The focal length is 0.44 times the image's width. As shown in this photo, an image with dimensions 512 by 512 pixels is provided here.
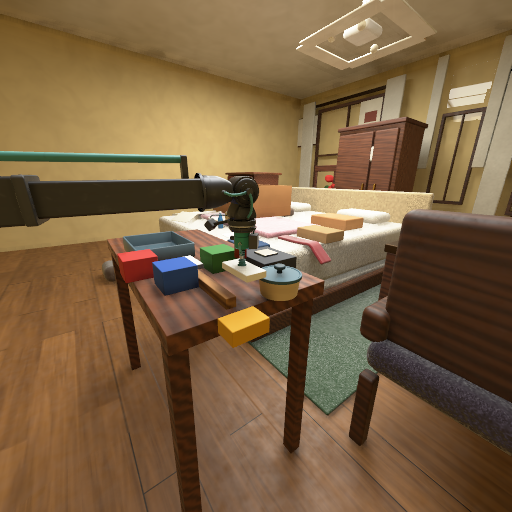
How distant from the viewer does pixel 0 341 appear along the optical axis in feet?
5.463

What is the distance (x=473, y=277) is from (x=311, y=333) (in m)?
1.210

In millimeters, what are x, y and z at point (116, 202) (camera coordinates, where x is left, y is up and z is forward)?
(254, 97, 441)

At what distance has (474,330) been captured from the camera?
0.704 meters

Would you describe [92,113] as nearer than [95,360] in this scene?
No

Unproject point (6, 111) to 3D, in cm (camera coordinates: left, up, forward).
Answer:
(340.6, 197.2, 330.5)

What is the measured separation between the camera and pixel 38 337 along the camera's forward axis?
67.40 inches

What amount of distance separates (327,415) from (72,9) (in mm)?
4948

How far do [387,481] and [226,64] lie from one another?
5.593 meters

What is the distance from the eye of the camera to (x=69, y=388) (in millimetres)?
1303

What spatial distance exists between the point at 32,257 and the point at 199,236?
3495 mm

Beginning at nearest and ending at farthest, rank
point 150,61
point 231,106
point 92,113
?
1. point 92,113
2. point 150,61
3. point 231,106

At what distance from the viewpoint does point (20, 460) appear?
0.970 m

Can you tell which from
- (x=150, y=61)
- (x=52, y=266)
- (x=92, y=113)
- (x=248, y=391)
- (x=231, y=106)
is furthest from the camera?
(x=231, y=106)

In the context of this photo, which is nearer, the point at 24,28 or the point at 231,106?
the point at 24,28

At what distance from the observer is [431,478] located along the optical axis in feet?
3.051

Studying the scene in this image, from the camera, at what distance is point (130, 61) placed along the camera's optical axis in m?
3.960

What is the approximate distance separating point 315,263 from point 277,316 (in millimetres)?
570

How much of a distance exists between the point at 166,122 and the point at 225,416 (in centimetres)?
489.2

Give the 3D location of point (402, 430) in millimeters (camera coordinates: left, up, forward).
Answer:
(-670, -798, 1108)

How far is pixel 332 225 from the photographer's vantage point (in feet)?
8.686

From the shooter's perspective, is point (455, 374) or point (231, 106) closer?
point (455, 374)

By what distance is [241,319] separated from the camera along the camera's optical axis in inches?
19.30
